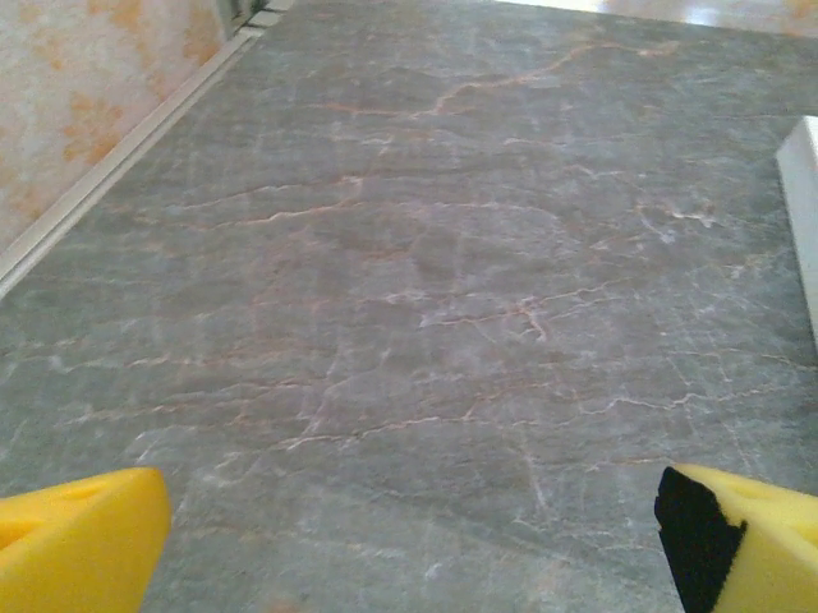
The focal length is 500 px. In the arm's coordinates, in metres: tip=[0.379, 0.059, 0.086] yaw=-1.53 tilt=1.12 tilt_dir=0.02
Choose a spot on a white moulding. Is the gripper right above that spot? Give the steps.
White moulding: pixel (796, 156)
Where the gripper would land: (404, 574)
Gap right in the picture: about 0.198 m
Gap up in the picture: about 0.186 m
Picture right, in the arm's axes = (cos(yaw), sin(yaw)) = (cos(-1.53), sin(-1.53)) = (0.041, -0.999)
Picture up, in the arm's axes = (-sin(yaw), cos(yaw)) = (0.999, 0.041)
Move = gap right * picture right + gap up * picture up = 0.198 * (0.041, -0.999) + 0.186 * (0.999, 0.041) = (0.194, -0.190) m
Goal = tip + move = (0.379, 0.059) + (0.194, -0.190) = (0.573, -0.131) m
Distance to move = sqrt(0.194^2 + (-0.190)^2) = 0.272 m
Lined up (within 0.02 m)? 0.272 >= 0.02, so no
